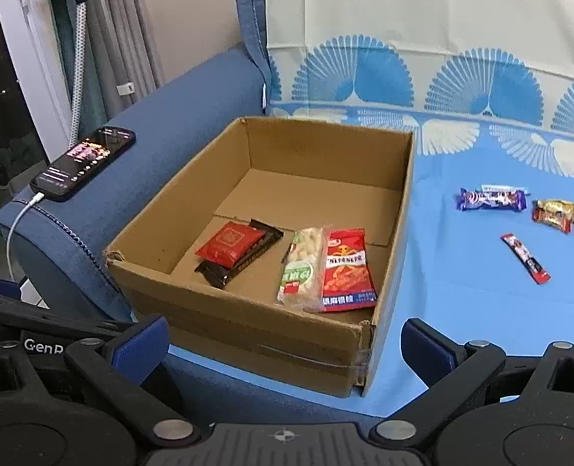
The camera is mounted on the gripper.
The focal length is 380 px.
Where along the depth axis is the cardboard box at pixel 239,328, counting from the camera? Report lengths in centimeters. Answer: Estimated at 33 cm.
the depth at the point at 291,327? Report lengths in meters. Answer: The point at 291,327 sits about 0.30 m away.
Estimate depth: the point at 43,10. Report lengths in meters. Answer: It's 0.81 m away.
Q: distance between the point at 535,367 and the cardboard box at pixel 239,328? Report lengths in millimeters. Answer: Straight line: 283 mm.
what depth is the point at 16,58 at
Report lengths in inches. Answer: That's 34 in.
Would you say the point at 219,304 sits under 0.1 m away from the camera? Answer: Nope
